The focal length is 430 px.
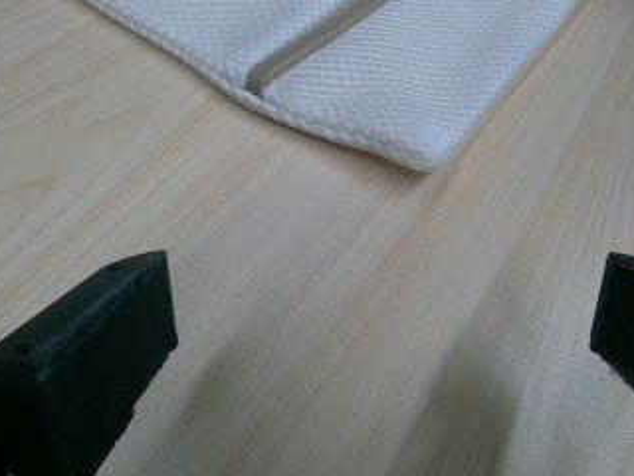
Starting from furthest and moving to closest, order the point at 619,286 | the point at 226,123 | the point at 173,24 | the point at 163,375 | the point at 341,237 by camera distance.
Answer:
the point at 173,24 → the point at 226,123 → the point at 341,237 → the point at 163,375 → the point at 619,286

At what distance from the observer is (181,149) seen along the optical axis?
149 mm

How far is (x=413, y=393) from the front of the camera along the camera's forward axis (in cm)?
11.1

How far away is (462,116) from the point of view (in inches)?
6.33

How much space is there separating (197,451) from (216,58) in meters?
0.137

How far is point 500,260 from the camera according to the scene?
5.14 inches

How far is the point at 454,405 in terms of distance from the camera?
10.9 cm

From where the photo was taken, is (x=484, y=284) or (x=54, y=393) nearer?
(x=54, y=393)

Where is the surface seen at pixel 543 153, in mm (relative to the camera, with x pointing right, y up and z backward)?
(83, 31, -152)

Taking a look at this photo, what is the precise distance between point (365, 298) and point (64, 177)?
0.103m

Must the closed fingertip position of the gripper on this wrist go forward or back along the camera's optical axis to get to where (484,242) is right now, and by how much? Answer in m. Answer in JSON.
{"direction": "forward", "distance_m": 0.021}

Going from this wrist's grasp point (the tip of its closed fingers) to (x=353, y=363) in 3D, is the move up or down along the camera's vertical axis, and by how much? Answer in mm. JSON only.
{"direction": "down", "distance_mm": 26}

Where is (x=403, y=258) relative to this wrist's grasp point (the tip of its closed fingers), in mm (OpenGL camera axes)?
(9, 1, -18)

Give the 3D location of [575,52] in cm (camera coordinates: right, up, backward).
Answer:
(11.4, 8.2, -18.2)

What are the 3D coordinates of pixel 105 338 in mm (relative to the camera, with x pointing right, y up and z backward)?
(-32, -15, -67)

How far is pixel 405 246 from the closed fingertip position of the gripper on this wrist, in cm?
2.3

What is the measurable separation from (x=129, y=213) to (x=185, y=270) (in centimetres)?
2.7

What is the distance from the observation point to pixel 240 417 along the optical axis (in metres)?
0.108

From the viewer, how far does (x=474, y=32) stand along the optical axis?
18.6 cm

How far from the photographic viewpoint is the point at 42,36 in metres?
0.175

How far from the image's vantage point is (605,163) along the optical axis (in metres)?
0.151

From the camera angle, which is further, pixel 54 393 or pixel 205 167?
pixel 205 167

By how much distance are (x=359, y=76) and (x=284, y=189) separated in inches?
2.44

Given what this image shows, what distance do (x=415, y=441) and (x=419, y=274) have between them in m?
0.046

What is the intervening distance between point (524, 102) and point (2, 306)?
187 millimetres

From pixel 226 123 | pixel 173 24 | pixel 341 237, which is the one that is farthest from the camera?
pixel 173 24

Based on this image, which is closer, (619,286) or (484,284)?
(619,286)
